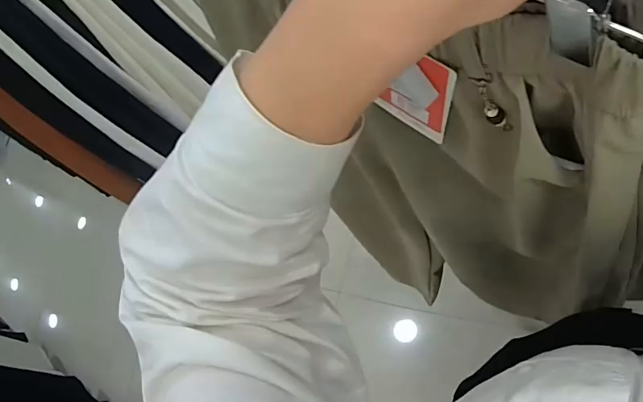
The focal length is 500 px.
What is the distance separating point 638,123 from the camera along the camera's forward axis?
0.191 m

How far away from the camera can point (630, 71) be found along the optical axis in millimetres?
158

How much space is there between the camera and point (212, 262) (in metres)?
0.230

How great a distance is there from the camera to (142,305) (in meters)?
0.258

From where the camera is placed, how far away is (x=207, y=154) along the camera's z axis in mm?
207

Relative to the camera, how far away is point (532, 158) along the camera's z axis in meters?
0.273

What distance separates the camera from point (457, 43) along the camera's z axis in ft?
0.712

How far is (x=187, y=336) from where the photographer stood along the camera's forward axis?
0.804 feet

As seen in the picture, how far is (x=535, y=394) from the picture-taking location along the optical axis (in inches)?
9.42
